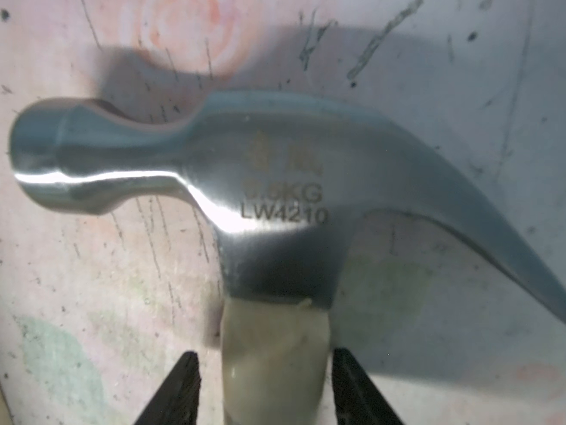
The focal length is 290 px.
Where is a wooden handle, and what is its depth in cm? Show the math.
Position in the image: (261, 357)
Edge pixels: (222, 371), (325, 371)
Apparent span = 325 − 222 = 103 px
Actual span ≈ 2.7 cm
Distance from the camera = focal length × actual span / apparent span = 290 × 2.7 / 103 = 7.6 cm
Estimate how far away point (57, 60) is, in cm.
9.3
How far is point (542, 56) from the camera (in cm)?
7.2
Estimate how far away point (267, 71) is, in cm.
8.4
